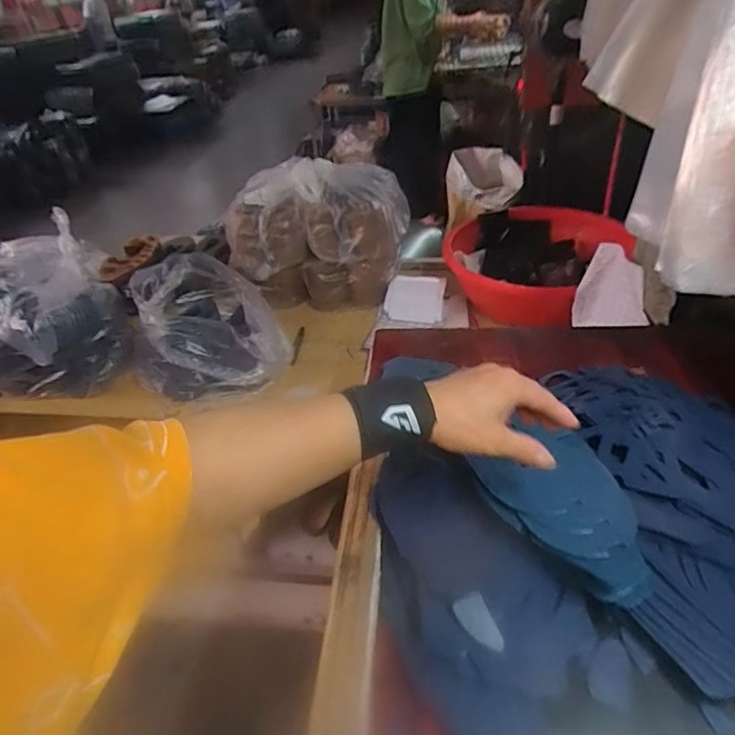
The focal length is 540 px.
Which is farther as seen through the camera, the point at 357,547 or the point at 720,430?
the point at 720,430

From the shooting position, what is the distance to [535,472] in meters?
0.442

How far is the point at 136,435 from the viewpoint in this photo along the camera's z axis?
0.316 metres

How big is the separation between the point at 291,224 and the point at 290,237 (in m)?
0.030

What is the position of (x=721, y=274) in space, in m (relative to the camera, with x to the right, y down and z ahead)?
(0.368, -0.096, 0.562)

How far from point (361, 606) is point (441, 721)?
9.6cm

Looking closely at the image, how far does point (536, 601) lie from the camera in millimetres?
402

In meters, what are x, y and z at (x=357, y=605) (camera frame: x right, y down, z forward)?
(-0.008, 0.187, 0.424)

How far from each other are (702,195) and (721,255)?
0.065 metres

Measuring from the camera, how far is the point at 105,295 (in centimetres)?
106.0

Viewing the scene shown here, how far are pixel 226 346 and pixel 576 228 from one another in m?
0.871

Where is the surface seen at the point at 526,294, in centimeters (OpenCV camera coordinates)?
(31.2, -14.4, 106.2)

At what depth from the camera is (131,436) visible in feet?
1.033

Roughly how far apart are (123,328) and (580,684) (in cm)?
98.9

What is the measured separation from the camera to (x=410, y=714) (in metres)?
0.370

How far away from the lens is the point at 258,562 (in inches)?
49.94

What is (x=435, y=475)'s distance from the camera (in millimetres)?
510

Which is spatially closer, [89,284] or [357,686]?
[357,686]

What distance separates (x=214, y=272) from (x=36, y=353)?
14.82 inches

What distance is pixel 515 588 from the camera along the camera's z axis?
1.326ft

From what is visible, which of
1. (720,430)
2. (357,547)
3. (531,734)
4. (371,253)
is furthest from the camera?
(371,253)

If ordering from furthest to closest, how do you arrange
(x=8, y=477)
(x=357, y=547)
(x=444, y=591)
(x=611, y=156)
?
(x=611, y=156)
(x=357, y=547)
(x=444, y=591)
(x=8, y=477)

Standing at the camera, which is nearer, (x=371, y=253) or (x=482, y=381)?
(x=482, y=381)
